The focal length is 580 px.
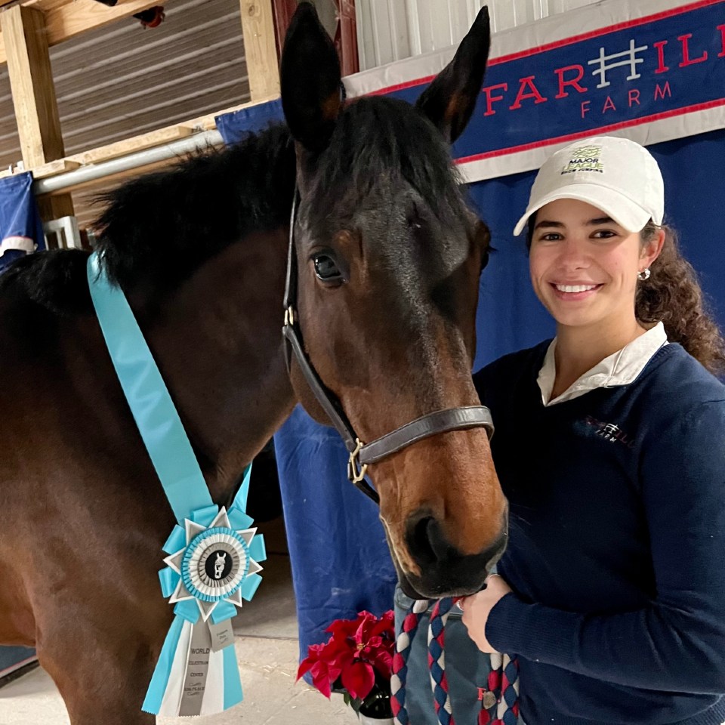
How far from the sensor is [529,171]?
6.25ft

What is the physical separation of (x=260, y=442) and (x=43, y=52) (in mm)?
2573

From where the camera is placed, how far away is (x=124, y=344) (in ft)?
3.53

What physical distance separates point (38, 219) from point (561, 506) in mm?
2685

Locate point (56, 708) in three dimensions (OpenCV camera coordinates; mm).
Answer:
(-1209, 1364, 2293)

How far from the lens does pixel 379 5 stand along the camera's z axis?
213cm

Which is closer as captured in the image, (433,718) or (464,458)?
(464,458)

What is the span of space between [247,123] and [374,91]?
1.57 ft

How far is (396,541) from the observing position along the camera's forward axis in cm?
80

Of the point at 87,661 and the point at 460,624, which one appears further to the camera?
the point at 460,624

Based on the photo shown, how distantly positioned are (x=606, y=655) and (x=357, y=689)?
1243 mm

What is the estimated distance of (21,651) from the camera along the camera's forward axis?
2611 millimetres

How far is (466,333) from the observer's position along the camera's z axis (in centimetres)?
86

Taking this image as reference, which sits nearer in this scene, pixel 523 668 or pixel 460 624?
pixel 523 668

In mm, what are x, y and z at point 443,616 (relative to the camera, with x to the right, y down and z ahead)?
(163, 511, 1169)

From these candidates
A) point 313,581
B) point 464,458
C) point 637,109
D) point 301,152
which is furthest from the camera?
point 313,581

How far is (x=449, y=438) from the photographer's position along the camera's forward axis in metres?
0.76

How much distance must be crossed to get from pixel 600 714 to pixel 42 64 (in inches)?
128

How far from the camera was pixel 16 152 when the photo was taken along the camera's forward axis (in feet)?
16.7

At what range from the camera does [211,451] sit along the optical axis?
1164mm

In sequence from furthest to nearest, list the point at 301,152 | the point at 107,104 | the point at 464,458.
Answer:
the point at 107,104, the point at 301,152, the point at 464,458

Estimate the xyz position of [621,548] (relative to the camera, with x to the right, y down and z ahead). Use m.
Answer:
(0.36, 0.26, 0.81)

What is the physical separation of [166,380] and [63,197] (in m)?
2.16
